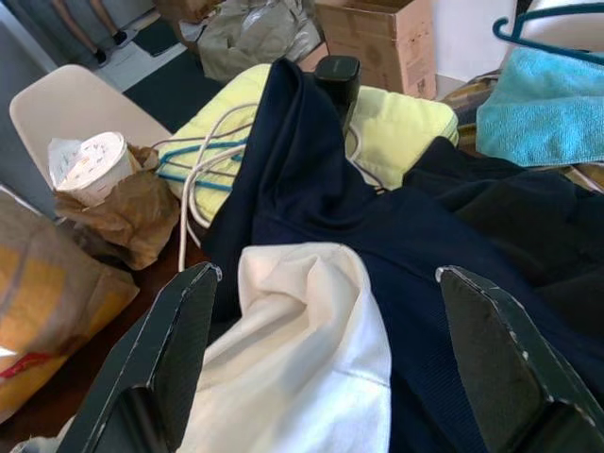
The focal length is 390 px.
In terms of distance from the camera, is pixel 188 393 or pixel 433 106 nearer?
pixel 188 393

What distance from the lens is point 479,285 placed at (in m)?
0.092

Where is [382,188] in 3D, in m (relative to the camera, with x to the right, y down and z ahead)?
(0.081, -0.040, 0.414)

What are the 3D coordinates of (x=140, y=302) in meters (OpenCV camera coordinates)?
(-0.195, 0.089, 0.457)

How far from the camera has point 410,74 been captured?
142.0cm

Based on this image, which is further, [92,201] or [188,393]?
[92,201]

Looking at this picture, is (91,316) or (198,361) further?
(91,316)

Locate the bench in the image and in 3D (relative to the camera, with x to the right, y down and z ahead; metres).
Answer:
(57, 372), at (-0.272, 0.159, 0.425)

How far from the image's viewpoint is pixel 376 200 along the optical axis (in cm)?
31.1

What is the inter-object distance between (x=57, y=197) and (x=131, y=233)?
0.085 m

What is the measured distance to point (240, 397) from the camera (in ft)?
0.499

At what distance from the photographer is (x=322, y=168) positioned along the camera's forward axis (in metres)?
0.334

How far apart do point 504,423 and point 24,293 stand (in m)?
0.389

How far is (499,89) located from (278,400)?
551mm

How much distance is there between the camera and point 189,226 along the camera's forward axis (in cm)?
48.6

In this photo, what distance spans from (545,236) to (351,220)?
12.9 cm

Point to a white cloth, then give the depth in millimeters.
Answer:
[302, 359], 153 millimeters

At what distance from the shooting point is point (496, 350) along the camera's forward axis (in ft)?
0.261

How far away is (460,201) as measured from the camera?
0.283 m
